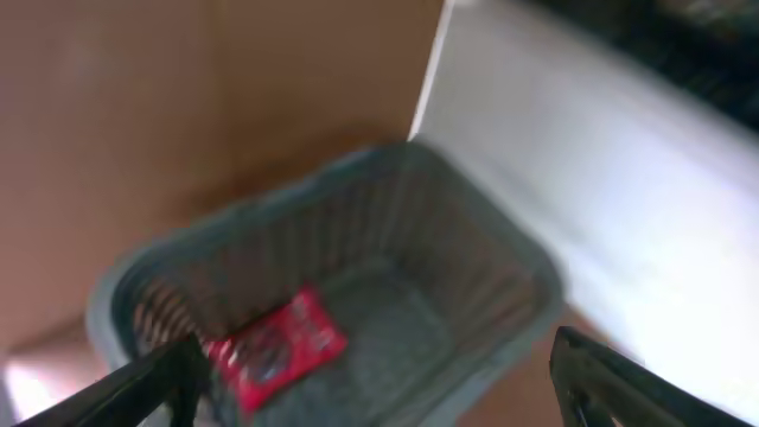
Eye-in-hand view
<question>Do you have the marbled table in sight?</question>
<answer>No.</answer>
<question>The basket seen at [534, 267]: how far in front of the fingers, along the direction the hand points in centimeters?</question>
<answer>31.4 cm.</answer>
